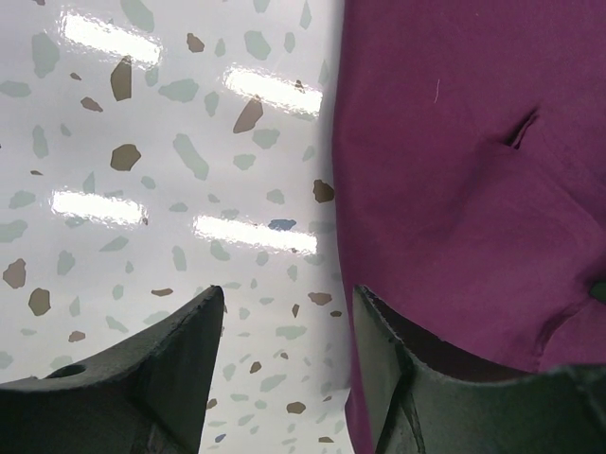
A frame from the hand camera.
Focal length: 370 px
Between the surface at 233,57 and the surface at 225,332, the one lying at greater depth is the surface at 225,332.
Along the camera's viewing axis, the surface at 187,226 is 24.7cm out.
The surface at 67,317 is at a depth of 24.7cm.
The picture puts the surface at 320,357 at a depth of 31.9cm.
The surface at 390,26 lies at roughly 22.6cm from the camera.
From the viewpoint of this photo, the surface at 404,192 is 25.2cm away.
